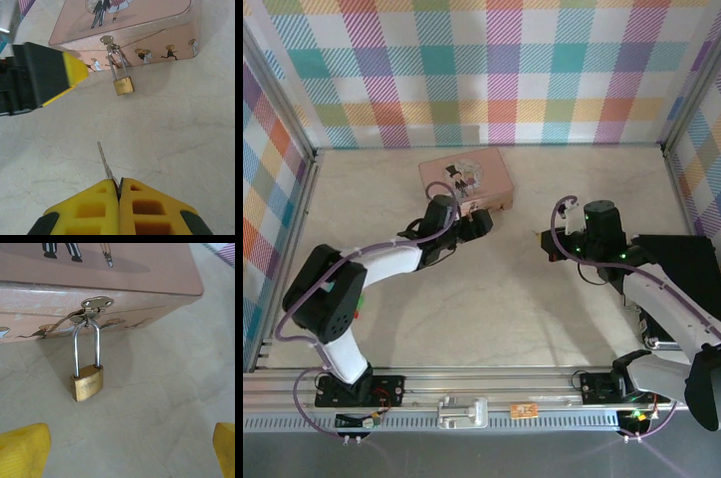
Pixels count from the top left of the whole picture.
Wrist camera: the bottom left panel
depth order the padlock at x=87, y=382 vs the spot at pixel x=58, y=290 - farther - the padlock at x=87, y=382
sensor-to-spot at pixel x=3, y=416 distance - 15cm
distance between the padlock at x=87, y=382 and the spot at pixel x=128, y=469 - 10cm
camera depth of the spot at pixel x=228, y=295 - 43cm
the spot at pixel x=139, y=318 distance from lens - 20cm
the spot at pixel x=65, y=430 range from camera - 17cm
3D dist the spot at pixel x=139, y=318 to the spot at pixel x=228, y=295 - 35cm
the spot at pixel x=80, y=333 camera distance - 19cm
